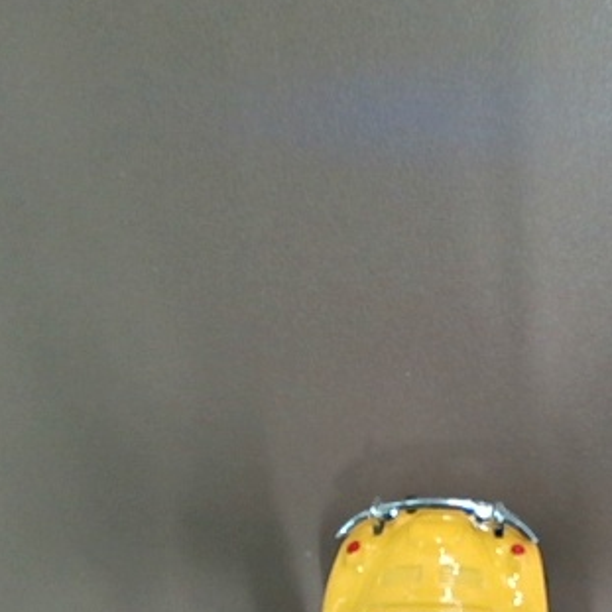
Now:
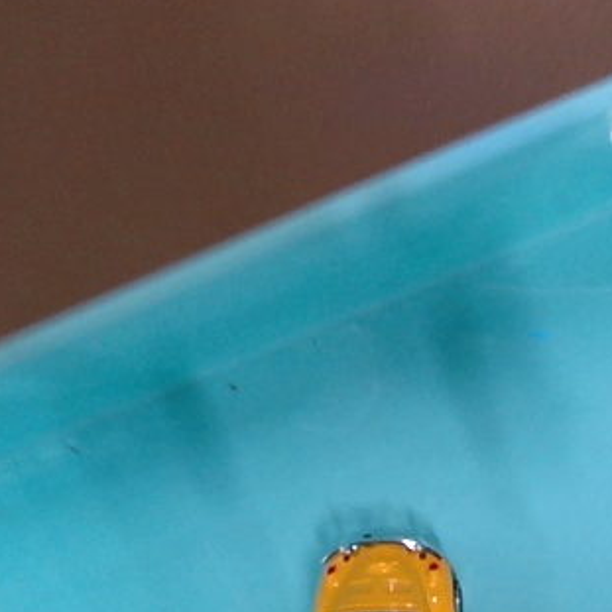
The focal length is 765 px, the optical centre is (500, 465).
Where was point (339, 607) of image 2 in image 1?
moved
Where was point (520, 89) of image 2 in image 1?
out of view
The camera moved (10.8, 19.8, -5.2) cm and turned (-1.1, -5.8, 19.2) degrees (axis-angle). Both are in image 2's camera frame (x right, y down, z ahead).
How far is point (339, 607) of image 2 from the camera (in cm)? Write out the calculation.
Match in image 1: it moved, so can't triangulate
Estimated depth: about 22.8 cm
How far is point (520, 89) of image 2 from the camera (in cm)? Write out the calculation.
Match in image 1: out of view, so can't triangulate
Estimated depth: about 22.0 cm
